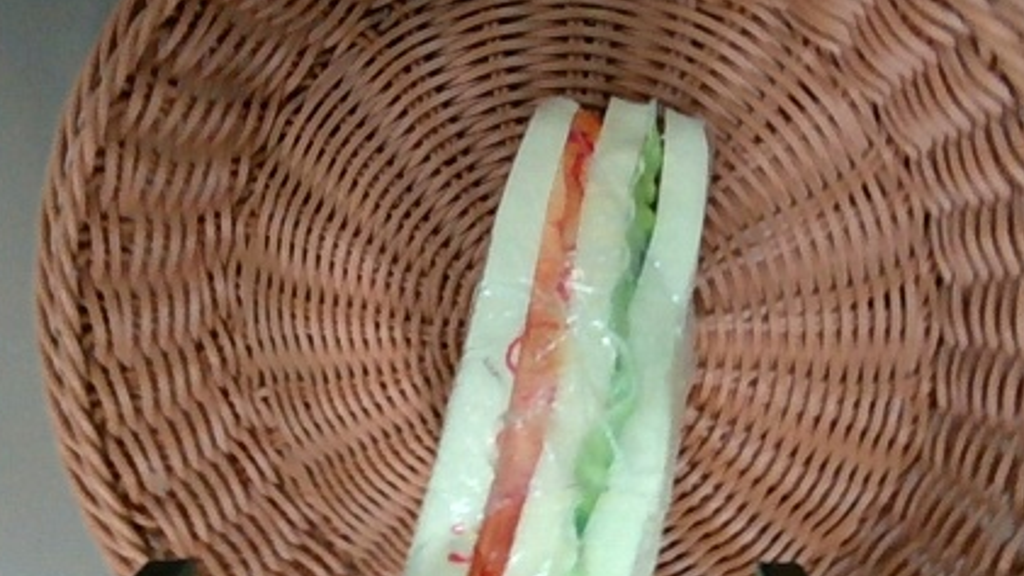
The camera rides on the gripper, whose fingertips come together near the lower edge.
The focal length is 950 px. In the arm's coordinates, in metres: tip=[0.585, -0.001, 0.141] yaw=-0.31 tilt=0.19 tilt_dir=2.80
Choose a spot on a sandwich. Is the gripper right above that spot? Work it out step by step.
Sandwich: pixel (560, 407)
Going straight down, the gripper lands at: (519, 509)
Error right in the image ≈ 0.006 m
Error up in the image ≈ 0.017 m
Image right, in the arm's axes = (cos(yaw), sin(yaw)) = (cos(-0.31), sin(-0.31)) = (0.952, -0.305)
Image up, in the arm's axes = (-sin(yaw), cos(yaw)) = (0.305, 0.952)
Move = error right × image right + error up × image up = 0.006 × (0.952, -0.305) + 0.017 × (0.305, 0.952) = (0.011, 0.014) m
Goal = tip + move = (0.585, -0.001) + (0.011, 0.014) = (0.596, 0.013) m
Distance to move = √(0.011² + 0.014²) = 0.018 m
Lined up (within 0.02 m)? 0.018 < 0.02, so yes
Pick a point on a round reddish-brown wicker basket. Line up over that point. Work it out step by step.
Round reddish-brown wicker basket: pixel (256, 164)
Going straight down, the gripper lands at: (519, 509)
Error right in the image ≈ -0.108 m
Error up in the image ≈ 0.065 m
Image right, in the arm's axes = (cos(yaw), sin(yaw)) = (cos(-0.31), sin(-0.31)) = (0.952, -0.305)
Image up, in the arm's axes = (-sin(yaw), cos(yaw)) = (0.305, 0.952)
Move = error right × image right + error up × image up = -0.108 × (0.952, -0.305) + 0.065 × (0.305, 0.952) = (-0.083, 0.095) m
Goal = tip + move = (0.585, -0.001) + (-0.083, 0.095) = (0.502, 0.094) m
Distance to move = √((-0.083)² + 0.095²) = 0.126 m
Already lined up (within 0.02 m)? 0.126 ≥ 0.02, so no
